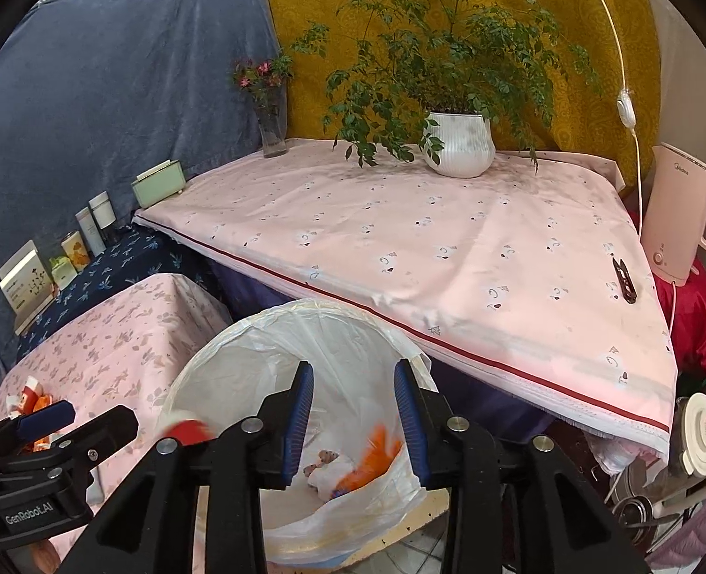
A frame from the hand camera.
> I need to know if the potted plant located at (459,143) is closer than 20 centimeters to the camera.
No.
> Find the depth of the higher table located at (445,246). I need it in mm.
~336 millimeters.
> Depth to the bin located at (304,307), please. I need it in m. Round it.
~0.31 meters.
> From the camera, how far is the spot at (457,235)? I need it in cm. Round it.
~35 centimeters.
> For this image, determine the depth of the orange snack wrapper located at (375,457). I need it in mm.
~312 millimeters.
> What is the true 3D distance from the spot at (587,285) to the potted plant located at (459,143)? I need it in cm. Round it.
~36 centimeters.
